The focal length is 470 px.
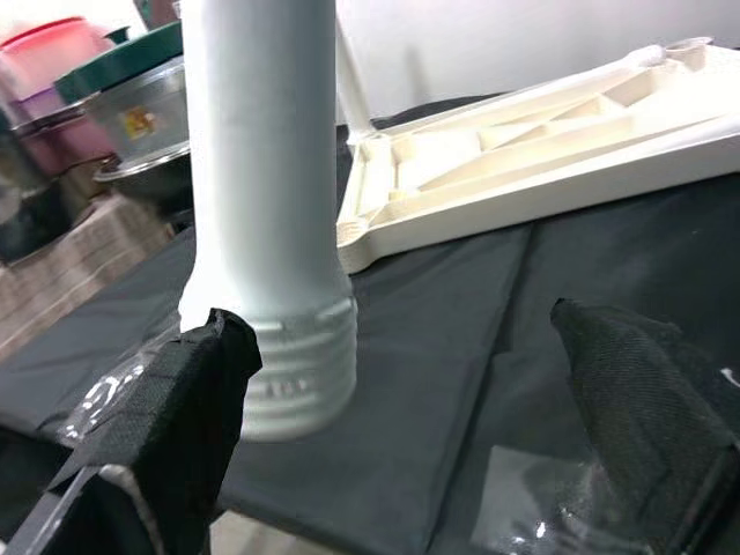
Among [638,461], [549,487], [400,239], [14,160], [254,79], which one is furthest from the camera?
[14,160]

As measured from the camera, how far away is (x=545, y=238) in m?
0.41

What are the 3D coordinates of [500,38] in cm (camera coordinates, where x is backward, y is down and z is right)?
(-84.1, -42.8, 22.0)

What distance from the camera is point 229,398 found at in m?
0.09

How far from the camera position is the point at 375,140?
698 mm

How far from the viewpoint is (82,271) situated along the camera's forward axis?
1039 millimetres

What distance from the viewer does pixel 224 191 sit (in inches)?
4.79

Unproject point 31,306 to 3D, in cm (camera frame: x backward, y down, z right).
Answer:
(-96.0, 6.0, -70.9)

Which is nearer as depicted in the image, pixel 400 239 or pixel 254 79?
pixel 254 79

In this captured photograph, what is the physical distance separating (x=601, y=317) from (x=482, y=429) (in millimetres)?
204

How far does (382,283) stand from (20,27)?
4.176ft

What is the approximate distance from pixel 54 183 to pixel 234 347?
1226 mm

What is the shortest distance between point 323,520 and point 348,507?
0.053 ft

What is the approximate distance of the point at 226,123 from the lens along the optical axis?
11.6 cm

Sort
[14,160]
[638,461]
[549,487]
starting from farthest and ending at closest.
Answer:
[14,160] → [549,487] → [638,461]

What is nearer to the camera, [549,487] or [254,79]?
[254,79]

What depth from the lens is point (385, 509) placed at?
25.3 cm

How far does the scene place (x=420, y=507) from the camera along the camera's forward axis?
248 millimetres

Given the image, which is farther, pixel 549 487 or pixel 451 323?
pixel 451 323

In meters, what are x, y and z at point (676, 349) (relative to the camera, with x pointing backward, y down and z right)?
(-0.072, 0.011, 0.046)

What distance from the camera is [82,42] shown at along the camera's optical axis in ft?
3.86

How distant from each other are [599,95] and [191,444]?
23.42 inches

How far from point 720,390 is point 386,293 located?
1.154 ft
